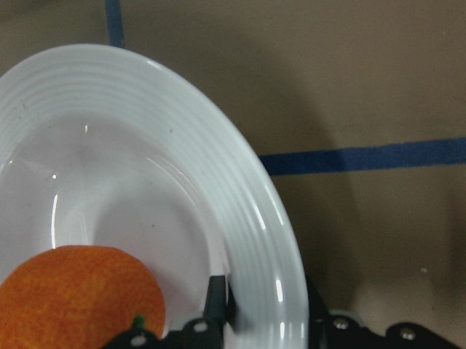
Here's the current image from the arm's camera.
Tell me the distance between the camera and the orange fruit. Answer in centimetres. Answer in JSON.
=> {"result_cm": 12.6}
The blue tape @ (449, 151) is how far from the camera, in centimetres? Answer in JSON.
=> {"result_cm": 12.6}
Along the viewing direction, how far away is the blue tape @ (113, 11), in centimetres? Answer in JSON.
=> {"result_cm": 18.0}
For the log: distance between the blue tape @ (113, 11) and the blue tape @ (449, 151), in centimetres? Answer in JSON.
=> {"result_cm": 17.3}
